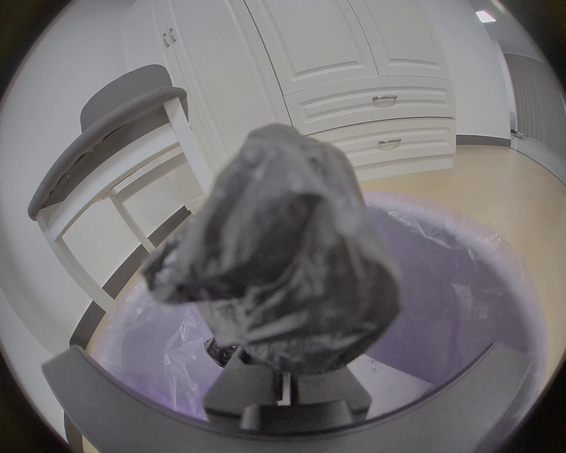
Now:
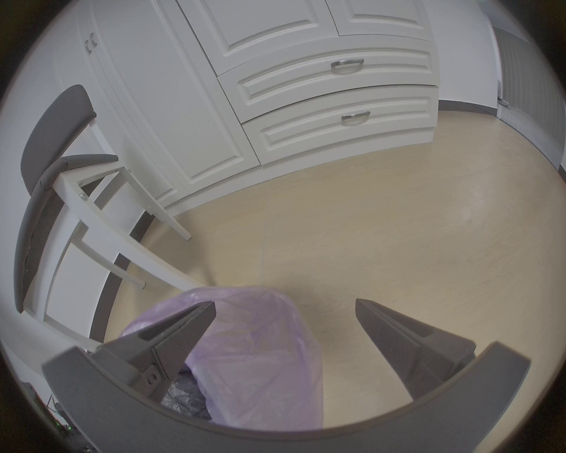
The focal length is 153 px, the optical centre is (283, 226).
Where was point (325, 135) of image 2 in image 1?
[364, 156]
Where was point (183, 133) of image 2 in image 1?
[244, 137]
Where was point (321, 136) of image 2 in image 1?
[361, 156]
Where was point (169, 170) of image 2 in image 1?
[221, 168]
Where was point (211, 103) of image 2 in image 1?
[275, 116]
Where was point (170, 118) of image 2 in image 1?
[235, 122]
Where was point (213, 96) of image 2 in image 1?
[278, 111]
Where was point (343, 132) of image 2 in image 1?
[379, 155]
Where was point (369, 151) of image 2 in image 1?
[399, 173]
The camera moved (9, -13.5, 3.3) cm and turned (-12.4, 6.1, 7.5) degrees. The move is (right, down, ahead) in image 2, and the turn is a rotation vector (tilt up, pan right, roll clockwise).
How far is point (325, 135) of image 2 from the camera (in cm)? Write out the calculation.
Match in image 1: (364, 156)
Lens distortion: too large to triangulate
Estimated depth ≈ 50.4 cm
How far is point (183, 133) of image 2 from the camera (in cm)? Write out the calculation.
Match in image 1: (244, 137)
Lens distortion: too large to triangulate
Estimated depth ≈ 46.8 cm
